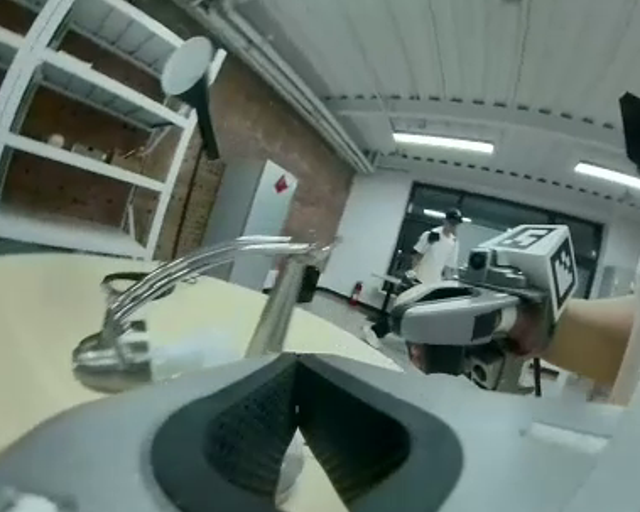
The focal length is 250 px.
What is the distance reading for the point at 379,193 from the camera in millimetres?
4389

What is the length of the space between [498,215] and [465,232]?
2.012ft

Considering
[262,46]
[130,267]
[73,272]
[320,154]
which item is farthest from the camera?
[320,154]

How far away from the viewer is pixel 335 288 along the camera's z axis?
14.998 feet

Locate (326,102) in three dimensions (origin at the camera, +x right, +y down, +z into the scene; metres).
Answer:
(0.123, -1.954, 2.915)

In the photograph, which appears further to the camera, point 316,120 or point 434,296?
point 316,120

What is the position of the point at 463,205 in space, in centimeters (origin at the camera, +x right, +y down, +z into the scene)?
(237.9, -79.5, 392.4)

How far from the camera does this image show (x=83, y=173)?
1192 mm

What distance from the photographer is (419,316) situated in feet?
0.554

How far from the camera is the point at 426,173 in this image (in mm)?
3977

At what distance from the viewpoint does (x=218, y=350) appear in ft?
1.357

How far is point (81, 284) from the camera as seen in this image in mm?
391

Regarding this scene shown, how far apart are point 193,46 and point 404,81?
246.2cm

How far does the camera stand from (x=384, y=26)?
1542mm

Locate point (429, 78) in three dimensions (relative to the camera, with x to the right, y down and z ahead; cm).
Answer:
(108.0, -163.7, 200.7)

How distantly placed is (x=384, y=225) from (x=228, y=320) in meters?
4.041

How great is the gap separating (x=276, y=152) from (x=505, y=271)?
2864 mm

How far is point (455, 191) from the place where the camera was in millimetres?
3986

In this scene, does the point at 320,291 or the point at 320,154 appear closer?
the point at 320,154

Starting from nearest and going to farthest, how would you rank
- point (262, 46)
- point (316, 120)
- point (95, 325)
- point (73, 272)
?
point (95, 325) < point (73, 272) < point (262, 46) < point (316, 120)

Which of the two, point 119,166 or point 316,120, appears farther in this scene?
point 316,120

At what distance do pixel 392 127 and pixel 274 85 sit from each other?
171.6 centimetres

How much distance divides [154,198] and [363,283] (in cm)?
348.1
